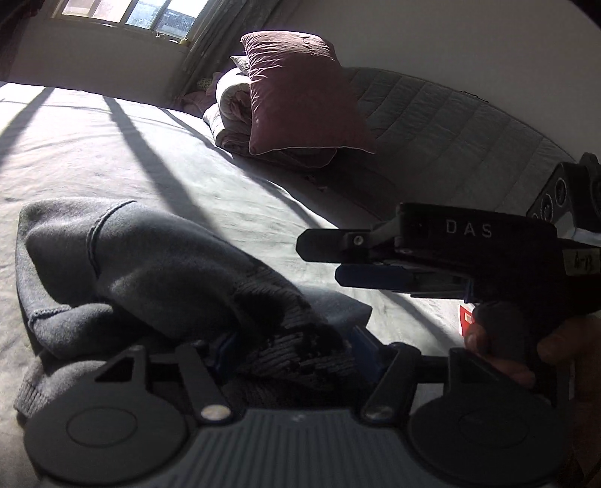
If I'm looking through this camera, how far away is the surface at (159, 50)? A rough figure will do.
153 centimetres
Looking at this photo, what's the depth of the rolled duvet? A rough figure will do.
83 centimetres
Range to the bed sheet at (112, 149)? A rough figure will do.
43 centimetres
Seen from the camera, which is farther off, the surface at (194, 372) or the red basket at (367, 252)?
Not in view
Can you see a quilted headboard?
Yes
